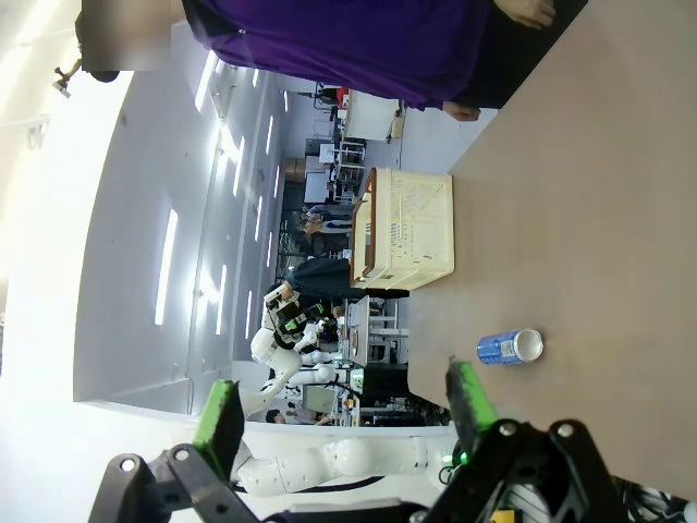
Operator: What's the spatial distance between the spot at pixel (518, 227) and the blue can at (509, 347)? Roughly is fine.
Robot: 0.2 metres
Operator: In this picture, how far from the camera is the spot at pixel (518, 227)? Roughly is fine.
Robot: 0.6 metres
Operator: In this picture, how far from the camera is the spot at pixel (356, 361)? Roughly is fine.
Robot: 3.0 metres
